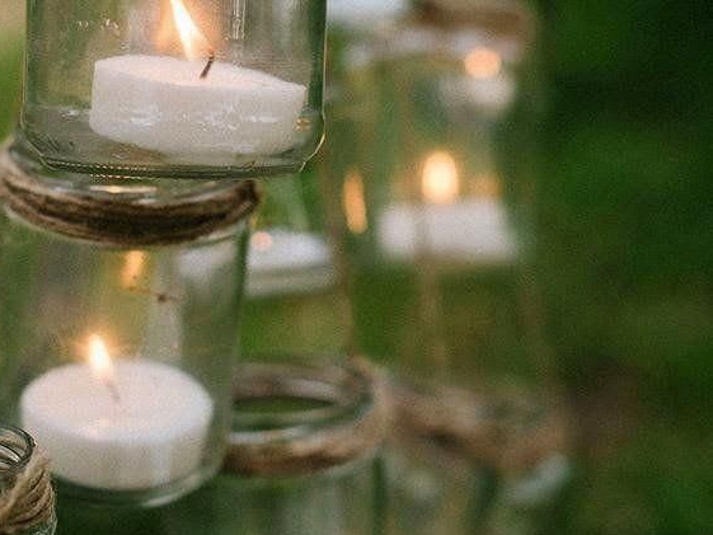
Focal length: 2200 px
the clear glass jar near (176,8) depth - 0.527m.
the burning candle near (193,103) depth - 0.506m.
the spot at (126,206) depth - 0.579m.
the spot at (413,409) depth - 0.870m.
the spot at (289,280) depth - 0.830m.
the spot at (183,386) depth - 0.606m.
